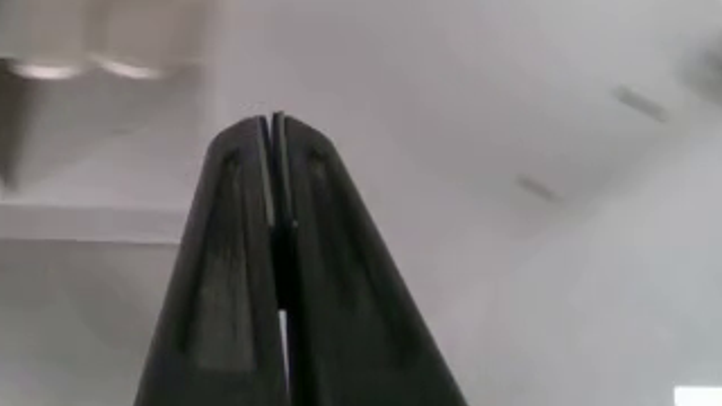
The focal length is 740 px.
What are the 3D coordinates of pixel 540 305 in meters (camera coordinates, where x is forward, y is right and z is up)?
(1.114, 0.245, -0.144)

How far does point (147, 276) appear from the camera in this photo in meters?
1.005

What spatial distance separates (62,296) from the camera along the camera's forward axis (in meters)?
0.978

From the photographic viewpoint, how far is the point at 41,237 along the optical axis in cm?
98.4

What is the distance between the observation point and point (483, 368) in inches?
42.24

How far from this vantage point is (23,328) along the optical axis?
956mm

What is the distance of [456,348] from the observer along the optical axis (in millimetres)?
1074

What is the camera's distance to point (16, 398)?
0.929 meters

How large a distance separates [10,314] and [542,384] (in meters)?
0.740

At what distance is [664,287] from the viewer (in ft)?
3.782

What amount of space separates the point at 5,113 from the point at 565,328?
82.2 cm

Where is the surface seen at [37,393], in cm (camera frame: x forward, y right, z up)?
(93.5, -43.3, -25.8)

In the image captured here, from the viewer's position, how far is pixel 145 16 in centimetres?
70.8

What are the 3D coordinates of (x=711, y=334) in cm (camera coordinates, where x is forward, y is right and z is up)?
(114.3, 47.9, -18.3)
